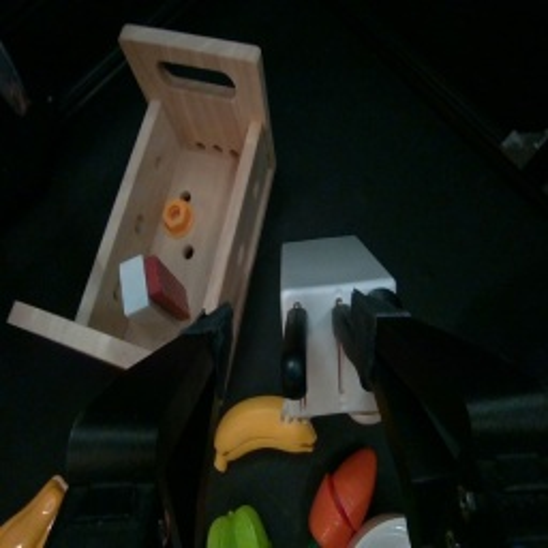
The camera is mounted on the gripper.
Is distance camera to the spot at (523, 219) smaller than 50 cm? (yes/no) yes
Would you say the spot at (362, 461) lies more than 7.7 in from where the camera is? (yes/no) yes
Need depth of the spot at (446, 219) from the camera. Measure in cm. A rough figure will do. roughly 34 cm
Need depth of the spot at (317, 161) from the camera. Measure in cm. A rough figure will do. roughly 38 cm
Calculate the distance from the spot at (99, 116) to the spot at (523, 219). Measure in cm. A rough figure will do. roughly 50 cm
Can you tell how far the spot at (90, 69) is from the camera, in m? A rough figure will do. roughly 0.44 m
